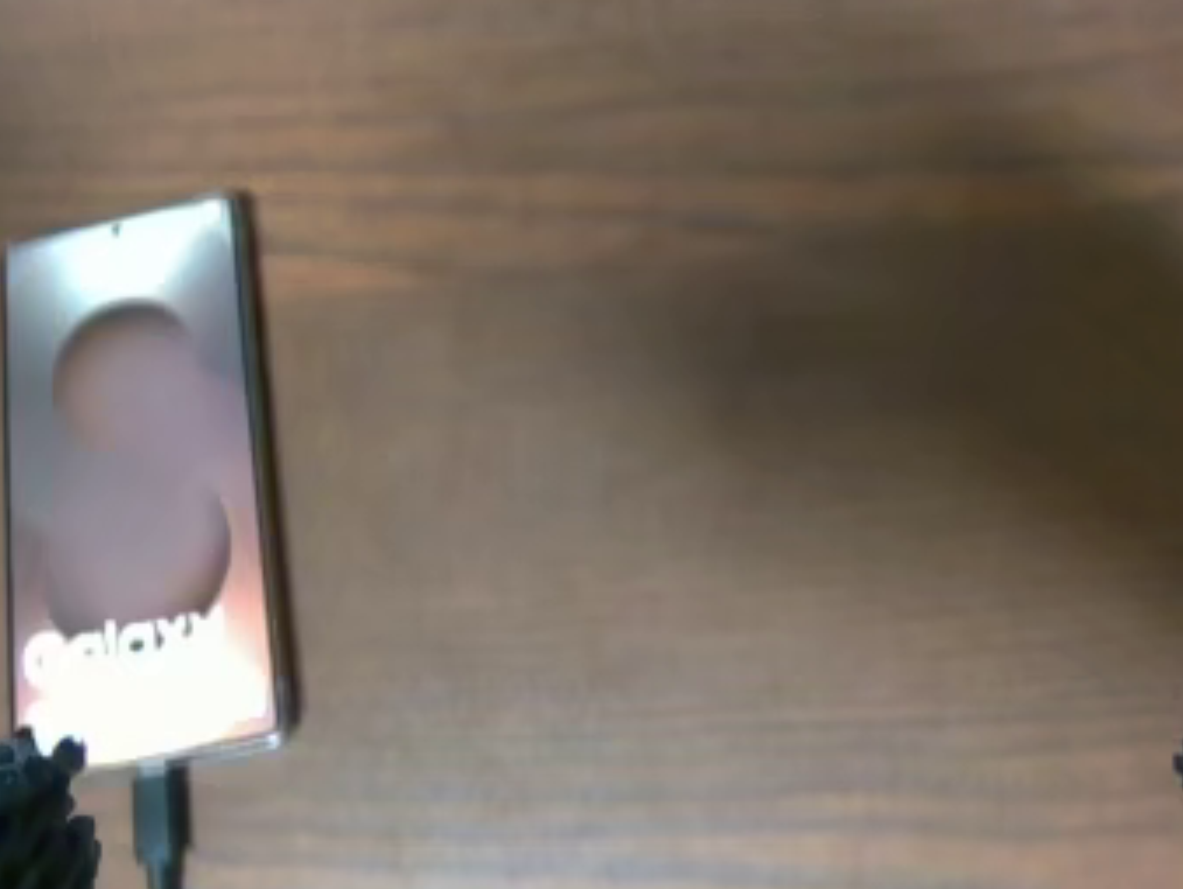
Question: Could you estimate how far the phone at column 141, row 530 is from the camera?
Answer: about 32.6 cm

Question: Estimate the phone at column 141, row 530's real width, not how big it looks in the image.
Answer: about 7.9 cm

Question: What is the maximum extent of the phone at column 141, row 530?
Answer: about 16.4 cm

